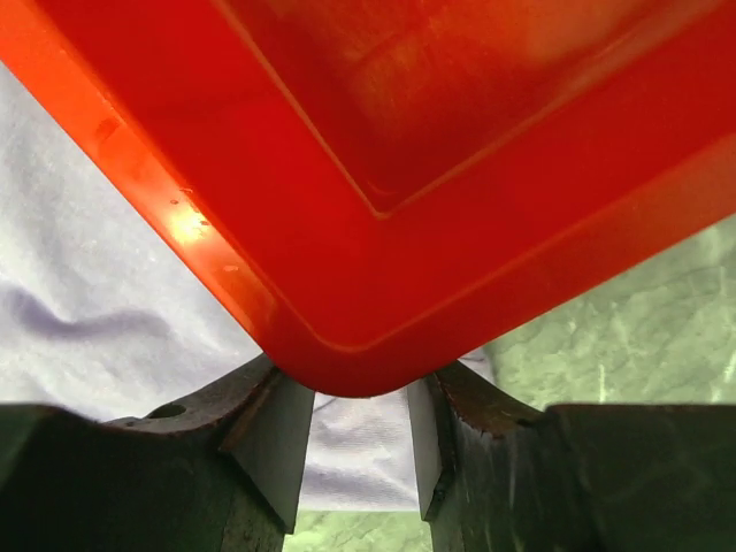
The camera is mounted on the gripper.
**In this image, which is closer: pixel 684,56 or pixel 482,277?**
pixel 482,277

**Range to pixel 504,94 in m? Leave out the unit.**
0.138

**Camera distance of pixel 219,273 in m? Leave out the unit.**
0.092

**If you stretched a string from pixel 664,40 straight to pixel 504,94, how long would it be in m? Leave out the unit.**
0.045

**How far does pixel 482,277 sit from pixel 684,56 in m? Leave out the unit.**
0.086

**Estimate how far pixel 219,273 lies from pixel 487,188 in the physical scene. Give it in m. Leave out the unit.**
0.074

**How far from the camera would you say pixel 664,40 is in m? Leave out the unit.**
0.126

